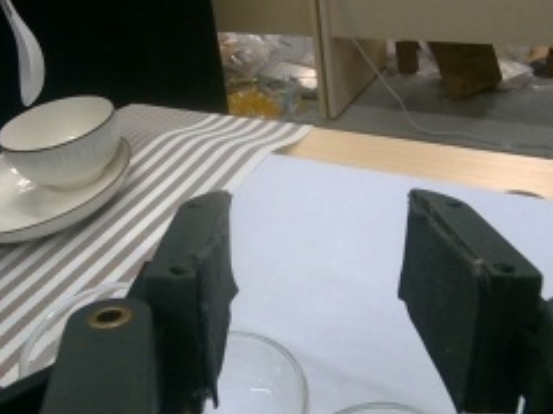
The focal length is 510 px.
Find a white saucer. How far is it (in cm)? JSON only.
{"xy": [1, 209], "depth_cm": 50.2}
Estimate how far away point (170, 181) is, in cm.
50.8
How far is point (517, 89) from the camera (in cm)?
199.4
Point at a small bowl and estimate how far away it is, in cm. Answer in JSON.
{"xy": [54, 160], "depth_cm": 45.9}
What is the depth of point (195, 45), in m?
1.56
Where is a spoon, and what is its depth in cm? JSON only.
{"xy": [28, 49], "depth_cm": 38.2}
